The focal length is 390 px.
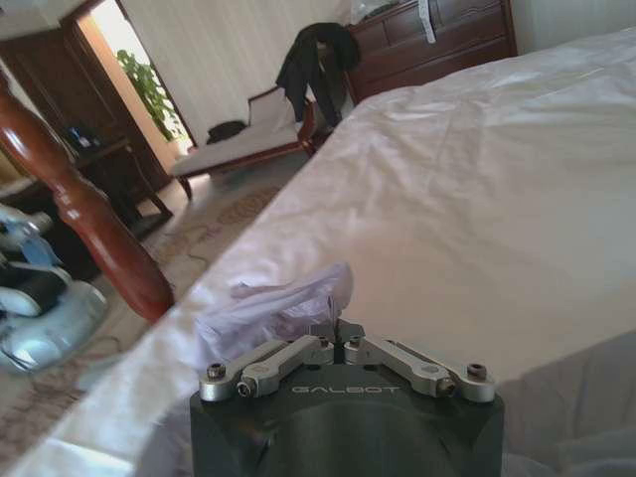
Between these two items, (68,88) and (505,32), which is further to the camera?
(68,88)

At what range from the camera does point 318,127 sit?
10.147 ft

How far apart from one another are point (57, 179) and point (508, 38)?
2.71 metres

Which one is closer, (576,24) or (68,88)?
(576,24)

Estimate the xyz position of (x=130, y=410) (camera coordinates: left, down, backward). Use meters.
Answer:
(0.231, 0.214, -0.486)

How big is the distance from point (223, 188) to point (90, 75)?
88.33 inches

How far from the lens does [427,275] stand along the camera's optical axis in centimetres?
50.2

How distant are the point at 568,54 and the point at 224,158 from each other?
292.2 centimetres

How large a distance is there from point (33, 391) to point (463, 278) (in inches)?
90.71

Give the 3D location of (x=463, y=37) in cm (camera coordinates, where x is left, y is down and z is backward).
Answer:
(-98.7, -134.8, -254.0)

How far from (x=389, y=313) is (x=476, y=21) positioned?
2.67 m

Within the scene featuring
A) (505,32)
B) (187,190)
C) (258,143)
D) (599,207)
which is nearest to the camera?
(599,207)

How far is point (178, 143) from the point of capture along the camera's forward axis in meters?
5.92

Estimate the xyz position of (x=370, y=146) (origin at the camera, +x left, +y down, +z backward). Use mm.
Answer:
(-154, -259, -1058)

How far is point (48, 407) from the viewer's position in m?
1.78

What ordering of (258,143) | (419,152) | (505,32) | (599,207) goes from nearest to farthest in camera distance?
(599,207), (419,152), (505,32), (258,143)

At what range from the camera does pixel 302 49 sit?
104.83 inches

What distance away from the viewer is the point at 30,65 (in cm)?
396.3

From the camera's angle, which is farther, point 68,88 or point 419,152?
point 68,88

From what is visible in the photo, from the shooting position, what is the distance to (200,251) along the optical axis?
2.68m

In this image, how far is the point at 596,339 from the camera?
345mm

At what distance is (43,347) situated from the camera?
202.2 centimetres

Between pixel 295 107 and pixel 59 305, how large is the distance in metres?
2.04
